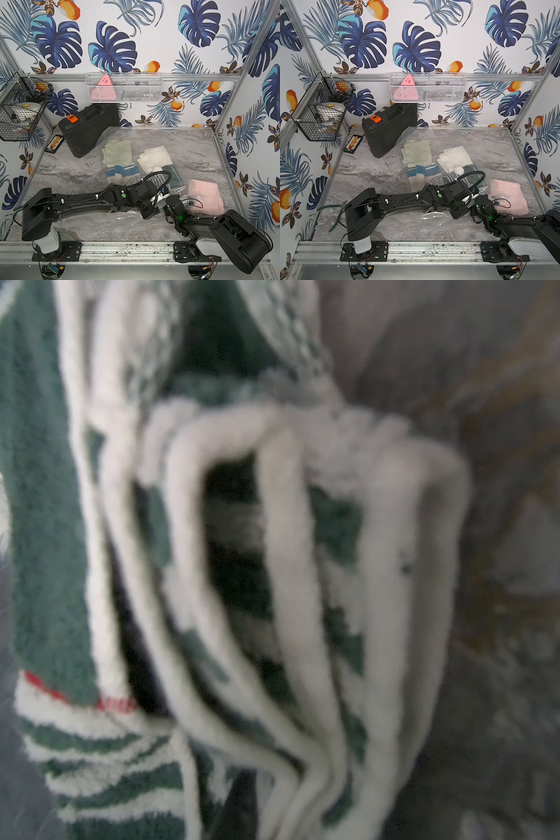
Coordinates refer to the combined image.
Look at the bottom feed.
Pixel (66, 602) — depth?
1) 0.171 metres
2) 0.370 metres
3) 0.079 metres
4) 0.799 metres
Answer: 3) 0.079 metres
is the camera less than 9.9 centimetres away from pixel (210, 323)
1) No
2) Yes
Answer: 2) Yes
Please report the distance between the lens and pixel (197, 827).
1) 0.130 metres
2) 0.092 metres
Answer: 2) 0.092 metres
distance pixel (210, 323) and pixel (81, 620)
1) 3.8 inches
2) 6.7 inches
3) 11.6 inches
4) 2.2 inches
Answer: 4) 2.2 inches
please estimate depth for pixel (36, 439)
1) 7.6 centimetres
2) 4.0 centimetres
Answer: 1) 7.6 centimetres
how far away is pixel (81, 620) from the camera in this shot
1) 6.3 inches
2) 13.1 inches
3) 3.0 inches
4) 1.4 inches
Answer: 3) 3.0 inches
